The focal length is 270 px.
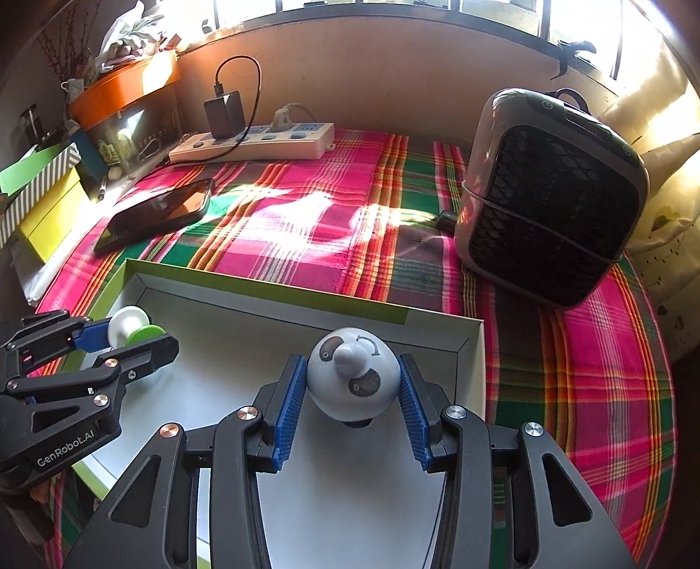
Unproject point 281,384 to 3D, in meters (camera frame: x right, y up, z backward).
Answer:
(-0.024, -0.033, -0.092)

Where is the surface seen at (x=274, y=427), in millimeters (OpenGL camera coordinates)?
(-22, -39, -70)

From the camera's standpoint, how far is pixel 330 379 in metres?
0.107

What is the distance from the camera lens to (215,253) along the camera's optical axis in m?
0.197

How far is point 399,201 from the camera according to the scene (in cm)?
23.6

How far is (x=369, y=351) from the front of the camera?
0.354 feet

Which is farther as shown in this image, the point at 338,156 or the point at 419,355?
the point at 338,156

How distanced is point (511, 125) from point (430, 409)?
134mm

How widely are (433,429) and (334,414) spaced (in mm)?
51

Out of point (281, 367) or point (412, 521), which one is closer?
point (412, 521)

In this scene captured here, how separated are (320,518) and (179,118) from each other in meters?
0.665

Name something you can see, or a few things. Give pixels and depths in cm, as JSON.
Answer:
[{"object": "grey heater", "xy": [551, 197], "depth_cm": 10.6}]

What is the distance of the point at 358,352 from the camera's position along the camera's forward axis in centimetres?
10.5

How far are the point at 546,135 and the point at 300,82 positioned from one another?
0.411 m

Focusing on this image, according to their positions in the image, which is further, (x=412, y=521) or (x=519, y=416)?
(x=519, y=416)

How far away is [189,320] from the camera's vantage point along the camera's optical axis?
0.159 m

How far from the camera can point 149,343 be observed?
115mm

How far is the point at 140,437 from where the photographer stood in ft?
0.359
